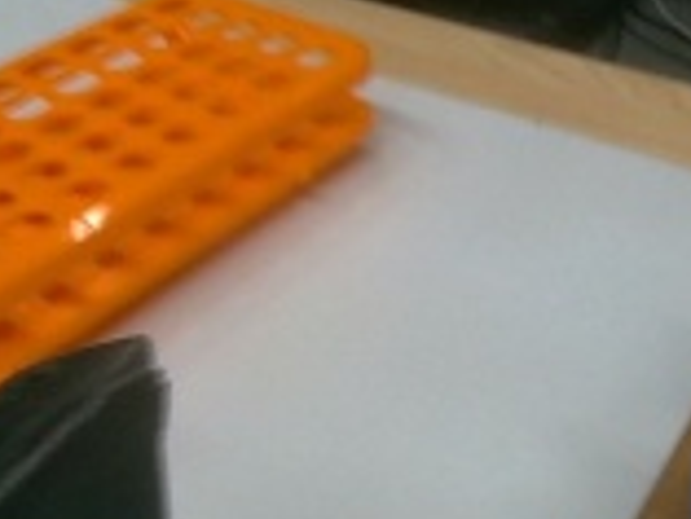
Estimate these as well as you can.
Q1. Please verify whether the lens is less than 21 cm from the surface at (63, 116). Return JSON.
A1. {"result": false}

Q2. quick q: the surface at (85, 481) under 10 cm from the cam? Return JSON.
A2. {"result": true}

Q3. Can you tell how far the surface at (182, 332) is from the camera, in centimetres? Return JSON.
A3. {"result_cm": 35.3}

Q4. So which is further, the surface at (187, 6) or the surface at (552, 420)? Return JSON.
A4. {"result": "surface at (187, 6)"}

